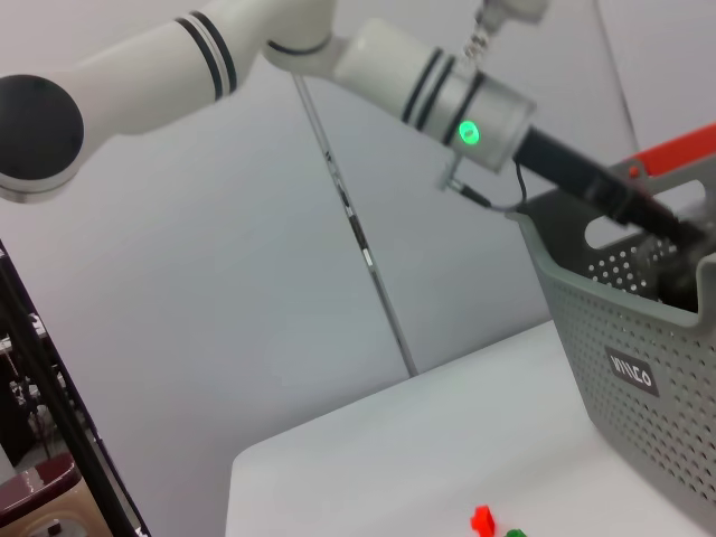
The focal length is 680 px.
- Looking at this photo, is the spot at pixel <241, 370> or the bin located at <638, 370> farther from where the picture was taken? Not visible? Then just say "absent".
- For the spot at pixel <241, 370> versus the bin located at <638, 370>, the deeper object is the spot at pixel <241, 370>.
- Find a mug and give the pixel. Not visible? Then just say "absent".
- absent
